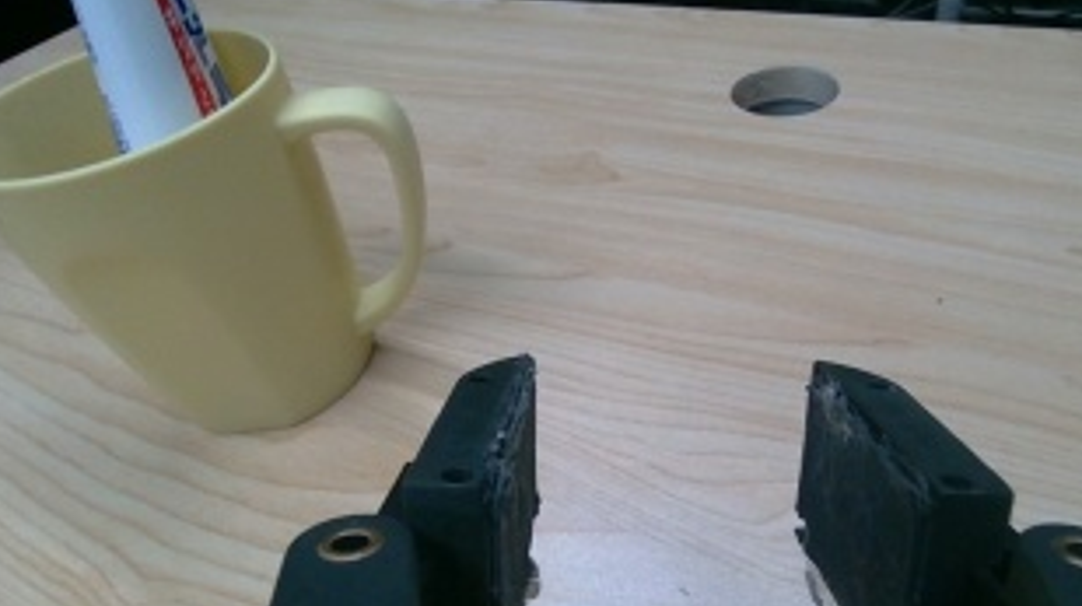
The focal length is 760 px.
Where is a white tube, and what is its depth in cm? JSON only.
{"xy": [159, 71], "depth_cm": 19.1}
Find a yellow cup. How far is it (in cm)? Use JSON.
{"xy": [180, 236], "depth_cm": 18.9}
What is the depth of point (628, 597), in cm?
19.3
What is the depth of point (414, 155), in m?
0.214
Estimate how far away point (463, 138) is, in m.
0.367
